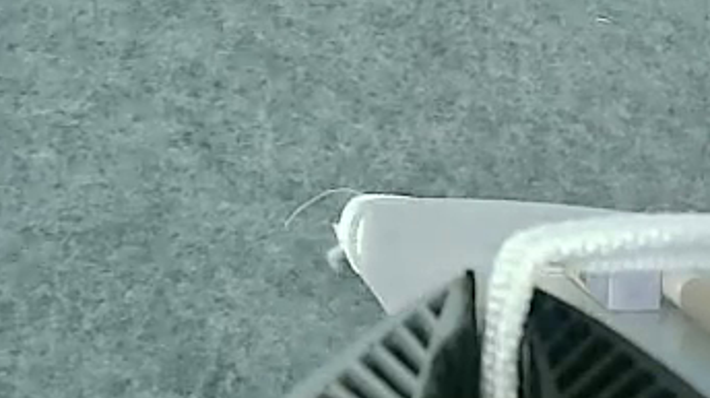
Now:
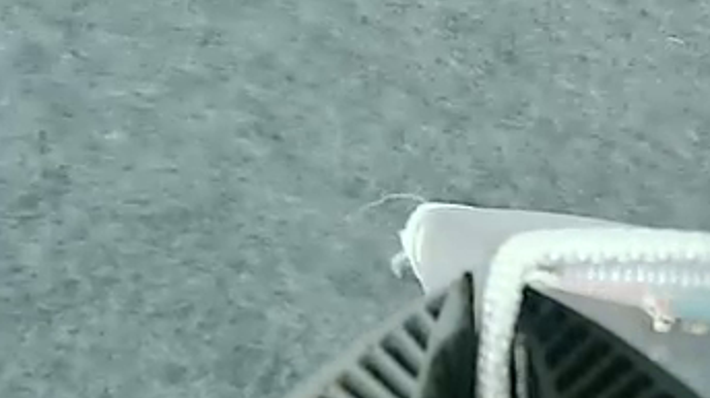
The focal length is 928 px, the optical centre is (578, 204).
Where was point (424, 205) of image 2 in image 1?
[358, 197]
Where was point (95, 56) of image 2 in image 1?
[18, 76]
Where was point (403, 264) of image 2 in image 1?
[340, 259]
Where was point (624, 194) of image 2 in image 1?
[560, 177]
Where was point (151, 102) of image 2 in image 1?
[77, 118]
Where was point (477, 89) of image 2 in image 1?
[407, 83]
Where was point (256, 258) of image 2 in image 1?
[194, 266]
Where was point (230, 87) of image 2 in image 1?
[156, 98]
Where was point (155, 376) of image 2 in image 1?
[98, 391]
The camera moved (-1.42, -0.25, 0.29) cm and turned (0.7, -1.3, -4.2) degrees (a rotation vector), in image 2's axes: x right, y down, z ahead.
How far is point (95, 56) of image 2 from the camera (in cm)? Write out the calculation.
In image 1: (18, 76)
Lens distortion: small
Corrected for the turn = (18, 76) rotated by (-0.7, 1.3, 4.2) degrees = (58, 50)
Shift in x = 58 − 95 = -37 px
Pixels from centre = 58 − 578 = -520 px
Depth = (focal length × move right − pixels from centre × move ahead) ÷ shift = (928 × (-1.42) − (-520) × 0.29) ÷ (-37) = (-1317.76 − (-150.8)) ÷ (-37) = -1166.96 ÷ (-37) = 31.5 cm
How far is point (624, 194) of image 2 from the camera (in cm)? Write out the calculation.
In image 1: (560, 177)
Lens distortion: small
Corrected for the turn = (560, 177) rotated by (-0.7, 1.3, 4.2) degrees = (583, 188)
Shift in x = 583 − 624 = -41 px
Pixels from centre = 583 − 578 = 5 px
Depth = (focal length × move right − pixels from centre × move ahead) ÷ shift = (928 × (-1.42) − 5 × 0.29) ÷ (-41) = (-1317.76 − 1.45) ÷ (-41) = -1319.21 ÷ (-41) = 32.2 cm
